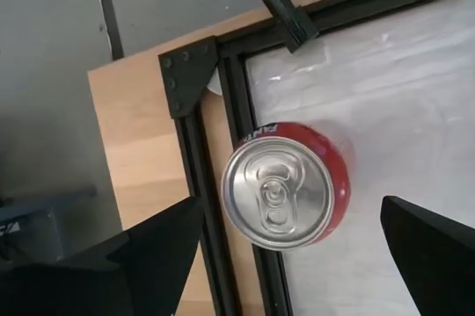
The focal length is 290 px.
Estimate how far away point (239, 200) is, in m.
0.146
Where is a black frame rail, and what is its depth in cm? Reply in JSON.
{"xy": [189, 62], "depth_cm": 25.7}
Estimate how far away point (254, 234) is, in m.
0.145
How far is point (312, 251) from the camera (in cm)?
26.2
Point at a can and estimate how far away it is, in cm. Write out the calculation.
Position in the image: (285, 190)
Opposite edges: (240, 141), (331, 232)
Size in the image = √((331 - 240)² + (232 - 141)²) = 129 px
Actual size ≈ 6.4 cm
Distance = focal length · actual size / size in the image = 290 · 6.4 / 129 = 14.4 cm
